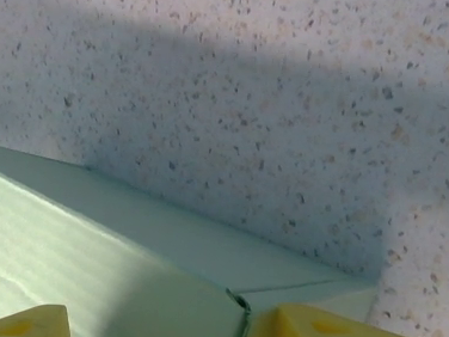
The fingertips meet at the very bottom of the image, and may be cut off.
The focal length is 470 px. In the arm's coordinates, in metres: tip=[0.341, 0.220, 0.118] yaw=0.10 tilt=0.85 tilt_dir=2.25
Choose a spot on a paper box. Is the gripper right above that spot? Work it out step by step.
Paper box: at (171, 292)
Going straight down, the gripper lands at: (167, 327)
Error right in the picture: about 0.001 m
Error up in the picture: about 0.007 m
Picture right, in the arm's axes = (cos(yaw), sin(yaw)) = (cos(0.10), sin(0.10)) = (0.995, 0.100)
Picture up, in the arm's axes = (-sin(yaw), cos(yaw)) = (-0.100, 0.995)
Move = error right * picture right + error up * picture up = 0.001 * (0.995, 0.100) + 0.007 * (-0.100, 0.995) = (0.000, 0.007) m
Target = tip + move = (0.341, 0.220) + (0.000, 0.007) = (0.341, 0.227) m
Length of the move = sqrt(0.000^2 + 0.007^2) = 0.007 m
Lined up (within 0.02 m)? 0.007 < 0.02, so yes
